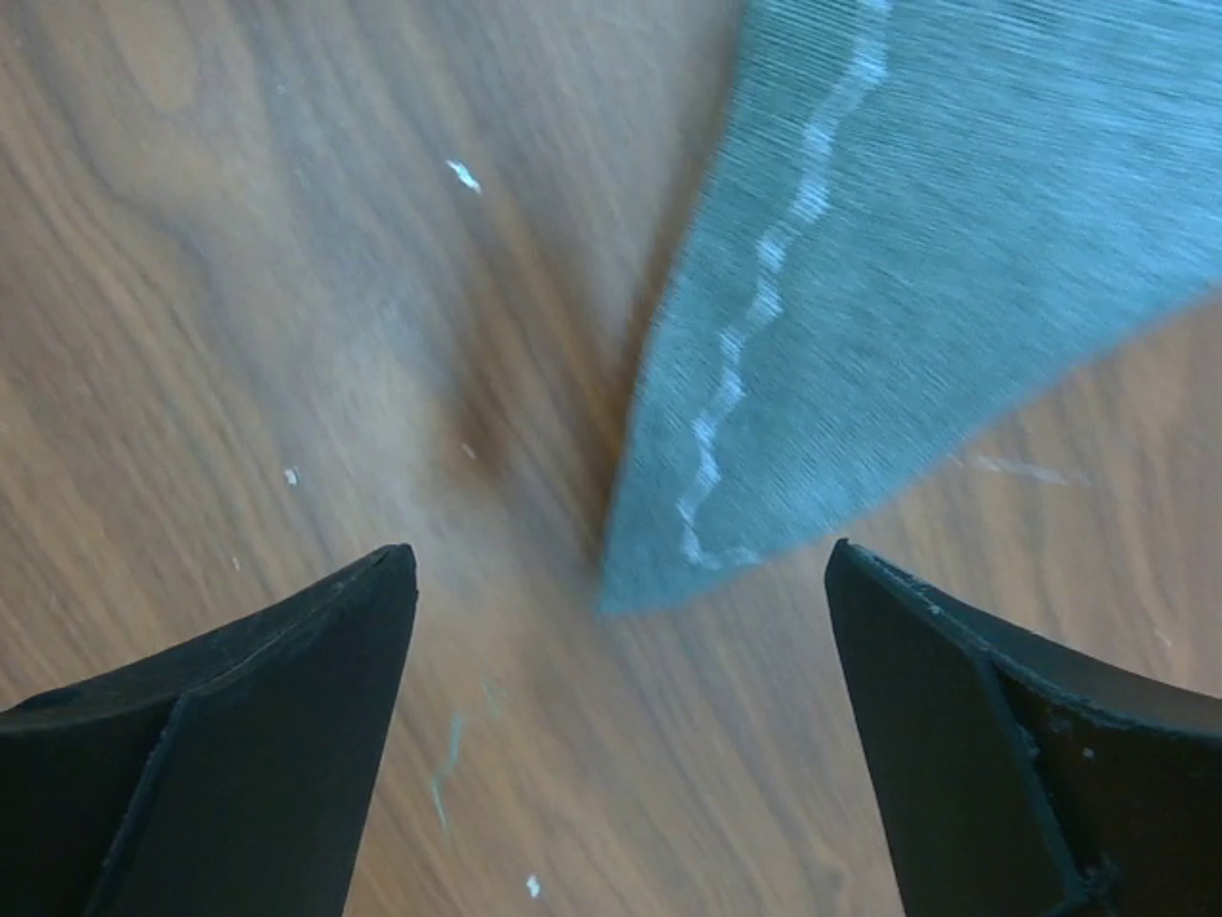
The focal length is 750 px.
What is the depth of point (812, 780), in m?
0.23
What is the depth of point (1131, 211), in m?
0.14
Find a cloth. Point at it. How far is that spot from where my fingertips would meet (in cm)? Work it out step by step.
Where the fingertips would meet: pixel (619, 561), depth ≈ 14.9 cm
Cloth: pixel (961, 191), depth ≈ 13.5 cm
Forward = object depth - fingertip depth = 13.5 - 14.9 = -1.4 cm
Right of the fingertips ≈ 6.2 cm
Down from the fingertips ≈ -6.8 cm
Distance = √(forward² + right² + down²) = √((-1.4)² + 6.2² + (-6.8)²) = 9.3 cm
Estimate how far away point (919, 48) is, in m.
0.12
